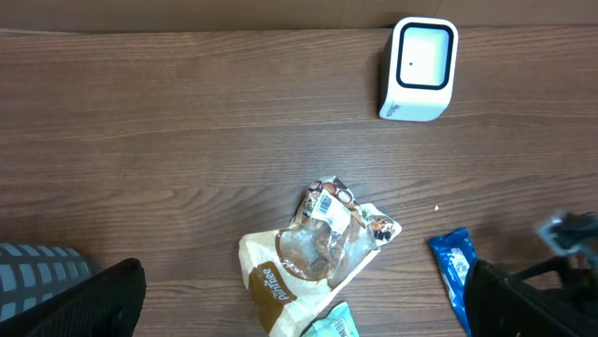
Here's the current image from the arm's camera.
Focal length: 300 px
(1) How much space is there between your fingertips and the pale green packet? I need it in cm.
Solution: 34.0 cm
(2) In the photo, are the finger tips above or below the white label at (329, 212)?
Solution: below
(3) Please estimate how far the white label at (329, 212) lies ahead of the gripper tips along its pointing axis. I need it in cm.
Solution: 26.5 cm
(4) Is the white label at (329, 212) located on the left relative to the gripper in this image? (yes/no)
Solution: no
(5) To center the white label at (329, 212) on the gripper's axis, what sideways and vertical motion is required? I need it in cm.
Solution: right 3.8 cm / down 15.4 cm
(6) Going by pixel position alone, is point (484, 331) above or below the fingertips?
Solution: below
